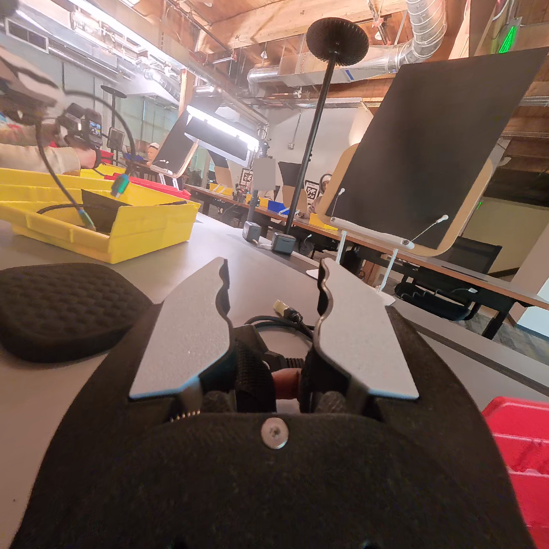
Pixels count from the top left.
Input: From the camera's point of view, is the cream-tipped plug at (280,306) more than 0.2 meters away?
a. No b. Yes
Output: b. Yes
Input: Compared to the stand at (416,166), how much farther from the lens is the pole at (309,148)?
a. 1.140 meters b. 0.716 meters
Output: a. 1.140 meters
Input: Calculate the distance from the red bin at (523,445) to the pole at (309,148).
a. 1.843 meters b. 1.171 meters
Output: a. 1.843 meters
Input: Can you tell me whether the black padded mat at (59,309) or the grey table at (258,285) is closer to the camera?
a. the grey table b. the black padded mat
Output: b. the black padded mat
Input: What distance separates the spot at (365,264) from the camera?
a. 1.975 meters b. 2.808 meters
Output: b. 2.808 meters
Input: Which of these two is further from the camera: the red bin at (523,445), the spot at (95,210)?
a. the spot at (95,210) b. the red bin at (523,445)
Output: a. the spot at (95,210)
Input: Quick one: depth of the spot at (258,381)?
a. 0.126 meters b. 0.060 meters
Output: a. 0.126 meters
